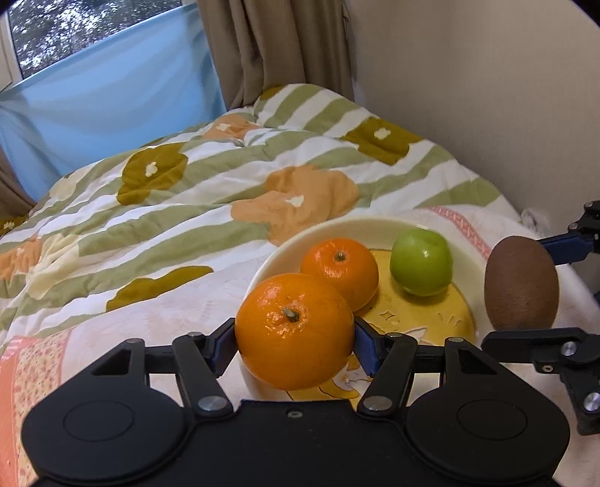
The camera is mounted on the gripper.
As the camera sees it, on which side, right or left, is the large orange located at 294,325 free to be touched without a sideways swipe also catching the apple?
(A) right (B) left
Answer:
B
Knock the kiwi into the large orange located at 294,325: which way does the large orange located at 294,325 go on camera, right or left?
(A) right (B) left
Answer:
B
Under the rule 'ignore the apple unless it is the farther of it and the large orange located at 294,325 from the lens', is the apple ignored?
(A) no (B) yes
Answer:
A
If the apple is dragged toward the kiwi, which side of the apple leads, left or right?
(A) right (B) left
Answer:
A
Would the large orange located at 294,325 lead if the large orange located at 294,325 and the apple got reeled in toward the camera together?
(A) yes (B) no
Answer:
A
